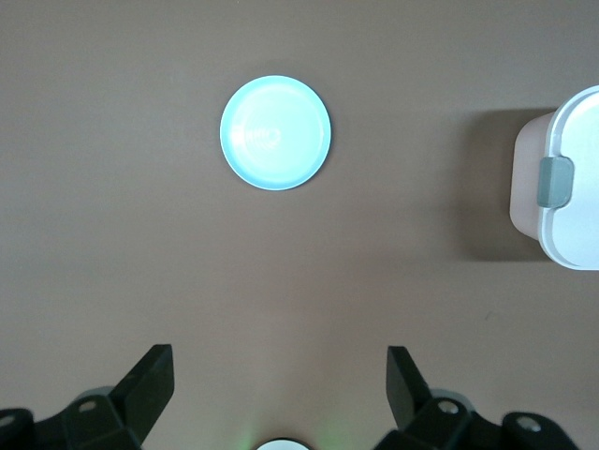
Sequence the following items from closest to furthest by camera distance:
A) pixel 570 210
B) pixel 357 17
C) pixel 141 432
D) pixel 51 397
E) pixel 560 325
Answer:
pixel 141 432 < pixel 570 210 < pixel 357 17 < pixel 560 325 < pixel 51 397

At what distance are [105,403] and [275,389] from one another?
652 mm

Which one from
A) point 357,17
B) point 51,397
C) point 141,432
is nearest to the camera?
point 141,432

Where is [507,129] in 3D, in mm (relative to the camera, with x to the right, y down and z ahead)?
(342, -165, 600)

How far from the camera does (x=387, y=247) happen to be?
645 mm

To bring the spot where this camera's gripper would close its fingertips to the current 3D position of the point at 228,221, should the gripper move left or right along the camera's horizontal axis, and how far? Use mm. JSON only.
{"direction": "left", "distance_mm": 121}

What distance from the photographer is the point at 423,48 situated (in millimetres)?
584

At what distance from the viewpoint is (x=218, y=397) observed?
2.341 feet

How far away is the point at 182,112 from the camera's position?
2.033ft

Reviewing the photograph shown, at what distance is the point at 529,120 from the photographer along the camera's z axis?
596 millimetres

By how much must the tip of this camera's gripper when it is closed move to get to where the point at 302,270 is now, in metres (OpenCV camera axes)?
(0.011, 0.013, 0.495)

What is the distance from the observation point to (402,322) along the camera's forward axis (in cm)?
66.8

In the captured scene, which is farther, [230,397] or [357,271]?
[230,397]

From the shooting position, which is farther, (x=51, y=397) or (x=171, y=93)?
(x=51, y=397)

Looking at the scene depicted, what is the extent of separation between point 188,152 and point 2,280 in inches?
17.61

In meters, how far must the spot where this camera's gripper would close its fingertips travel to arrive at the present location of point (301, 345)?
0.54

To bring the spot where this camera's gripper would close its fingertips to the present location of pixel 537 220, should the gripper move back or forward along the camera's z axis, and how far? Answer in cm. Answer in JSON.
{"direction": "forward", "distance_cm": 32.5}

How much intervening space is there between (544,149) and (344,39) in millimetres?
341

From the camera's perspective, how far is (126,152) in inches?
25.05

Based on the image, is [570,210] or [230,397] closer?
[570,210]

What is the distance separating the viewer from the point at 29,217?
66.6 cm

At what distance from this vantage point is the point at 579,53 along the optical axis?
574 millimetres

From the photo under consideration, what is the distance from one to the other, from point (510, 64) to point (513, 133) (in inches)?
4.33

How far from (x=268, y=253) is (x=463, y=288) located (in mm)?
358

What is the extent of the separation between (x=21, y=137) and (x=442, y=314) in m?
0.82

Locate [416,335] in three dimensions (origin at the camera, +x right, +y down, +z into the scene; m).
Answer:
(0.211, 0.197, 0.671)

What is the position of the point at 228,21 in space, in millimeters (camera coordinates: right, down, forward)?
(-121, -341, 591)
